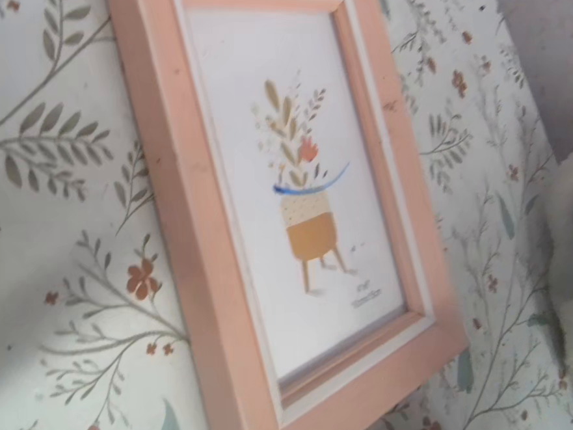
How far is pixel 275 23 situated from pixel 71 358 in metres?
0.14

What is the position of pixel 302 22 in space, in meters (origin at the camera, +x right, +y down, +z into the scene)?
(0.005, -0.079, 0.197)

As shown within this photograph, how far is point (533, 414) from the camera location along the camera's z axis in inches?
12.77

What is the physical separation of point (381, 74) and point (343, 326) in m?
0.12

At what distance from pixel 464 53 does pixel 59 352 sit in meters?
0.31

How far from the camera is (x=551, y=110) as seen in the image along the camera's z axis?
1.401ft

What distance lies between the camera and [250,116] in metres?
0.17

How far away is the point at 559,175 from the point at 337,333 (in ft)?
0.79

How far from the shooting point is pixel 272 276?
16.9 cm

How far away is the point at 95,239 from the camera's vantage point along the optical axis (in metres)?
0.13

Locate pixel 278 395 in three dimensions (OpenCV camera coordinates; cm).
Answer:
(-0.5, 6.1, 16.1)

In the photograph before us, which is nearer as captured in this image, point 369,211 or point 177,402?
point 177,402

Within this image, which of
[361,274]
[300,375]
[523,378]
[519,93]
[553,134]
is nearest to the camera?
[300,375]

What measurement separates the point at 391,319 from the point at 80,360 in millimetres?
142

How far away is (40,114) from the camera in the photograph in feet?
0.39

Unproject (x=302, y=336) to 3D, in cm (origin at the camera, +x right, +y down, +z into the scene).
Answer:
(0.4, 4.4, 17.6)

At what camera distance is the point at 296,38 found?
19.3 centimetres

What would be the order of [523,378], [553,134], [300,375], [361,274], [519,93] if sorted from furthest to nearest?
1. [553,134]
2. [519,93]
3. [523,378]
4. [361,274]
5. [300,375]

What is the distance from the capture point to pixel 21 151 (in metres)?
0.12

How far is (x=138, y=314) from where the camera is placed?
0.14m

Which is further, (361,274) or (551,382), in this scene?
(551,382)

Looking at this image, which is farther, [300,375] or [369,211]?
[369,211]

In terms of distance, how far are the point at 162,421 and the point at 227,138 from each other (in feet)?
0.31
